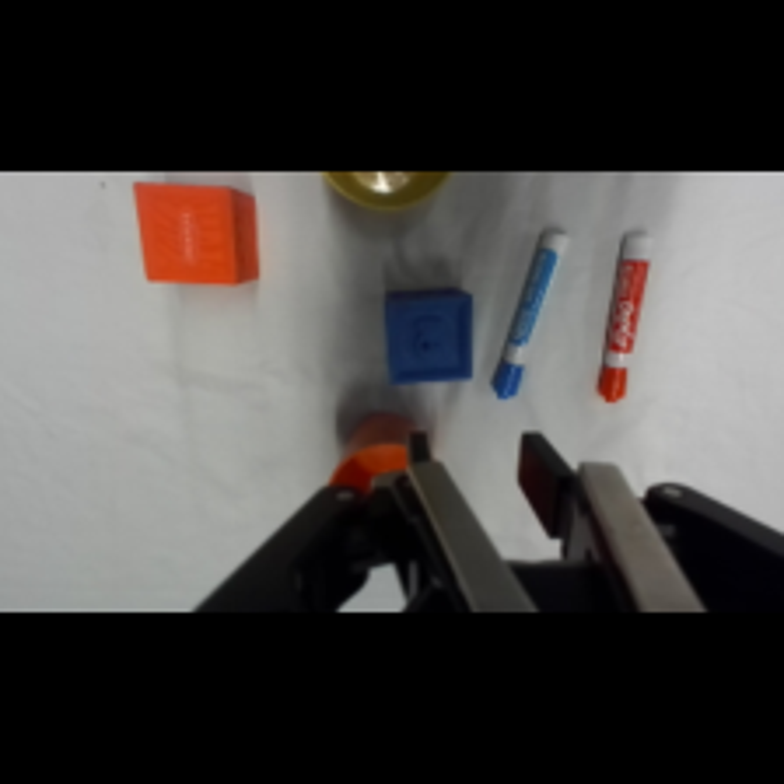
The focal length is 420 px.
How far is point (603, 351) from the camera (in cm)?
34.0
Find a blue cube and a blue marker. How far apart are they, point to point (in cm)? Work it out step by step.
Blue cube: at (428, 334), depth ≈ 28.3 cm
Blue marker: at (551, 250), depth ≈ 30.3 cm
Offset in the image plane ≈ 11.0 cm
Depth offset = 30.3 - 28.3 = 2.0 cm
Total distance = √(offset in the image plane² + depth offset²) = √(11.0² + 2.0²) = 11.2 cm
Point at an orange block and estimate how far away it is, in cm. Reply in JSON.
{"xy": [190, 232], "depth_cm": 25.7}
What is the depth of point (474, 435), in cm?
36.0
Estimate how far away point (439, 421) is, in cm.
35.5
